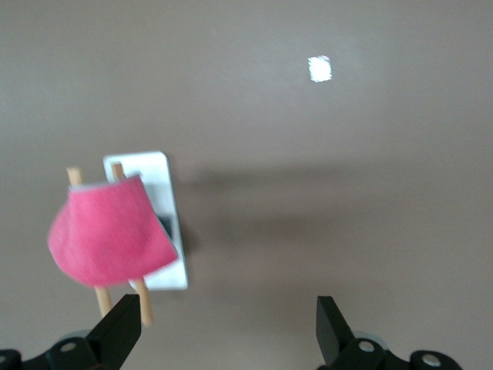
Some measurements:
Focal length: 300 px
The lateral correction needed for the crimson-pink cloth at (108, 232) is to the left.
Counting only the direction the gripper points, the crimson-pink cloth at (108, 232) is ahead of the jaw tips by 0.207m.
